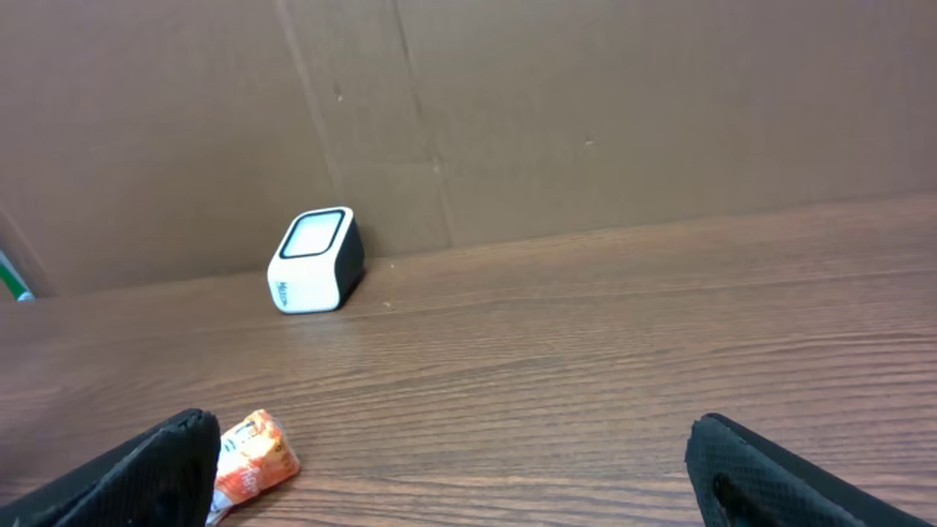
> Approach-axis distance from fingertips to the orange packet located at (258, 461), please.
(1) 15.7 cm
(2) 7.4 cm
1
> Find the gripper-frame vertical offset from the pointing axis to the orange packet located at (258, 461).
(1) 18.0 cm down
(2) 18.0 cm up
1
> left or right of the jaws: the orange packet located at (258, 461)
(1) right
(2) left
2
